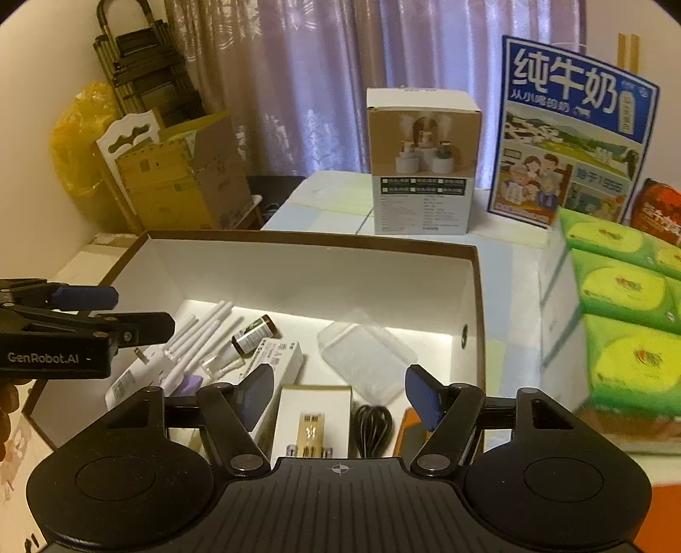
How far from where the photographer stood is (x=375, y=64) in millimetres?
991

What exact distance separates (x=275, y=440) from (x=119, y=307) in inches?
8.68

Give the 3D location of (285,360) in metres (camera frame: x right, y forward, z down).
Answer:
(-0.050, 0.284, 0.060)

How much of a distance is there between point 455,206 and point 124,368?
45.6 cm

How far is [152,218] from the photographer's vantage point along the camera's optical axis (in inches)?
41.33

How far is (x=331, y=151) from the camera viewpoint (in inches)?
57.54

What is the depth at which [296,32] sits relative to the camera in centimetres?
102.9

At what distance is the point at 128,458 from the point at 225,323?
326mm

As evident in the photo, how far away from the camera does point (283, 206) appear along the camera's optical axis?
52.8cm

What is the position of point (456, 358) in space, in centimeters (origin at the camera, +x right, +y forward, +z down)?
(10.2, 26.6, 5.7)

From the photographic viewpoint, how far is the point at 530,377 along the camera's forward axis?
270 millimetres

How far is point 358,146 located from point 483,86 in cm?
65.0

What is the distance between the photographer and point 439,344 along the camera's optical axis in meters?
0.31

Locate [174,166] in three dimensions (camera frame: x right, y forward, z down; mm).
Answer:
(-534, 866, -408)

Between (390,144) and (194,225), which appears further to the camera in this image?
(194,225)

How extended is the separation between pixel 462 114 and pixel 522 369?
283mm

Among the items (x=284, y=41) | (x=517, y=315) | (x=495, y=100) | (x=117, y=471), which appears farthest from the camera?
(x=284, y=41)

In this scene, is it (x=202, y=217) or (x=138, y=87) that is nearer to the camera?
(x=202, y=217)

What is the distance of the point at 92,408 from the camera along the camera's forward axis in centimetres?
24.3

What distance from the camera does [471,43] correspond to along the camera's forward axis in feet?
2.75

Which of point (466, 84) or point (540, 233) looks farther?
point (466, 84)

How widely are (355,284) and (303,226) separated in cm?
22.1

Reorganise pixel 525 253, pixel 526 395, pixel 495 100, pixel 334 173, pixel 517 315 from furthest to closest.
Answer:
pixel 495 100 → pixel 334 173 → pixel 525 253 → pixel 517 315 → pixel 526 395
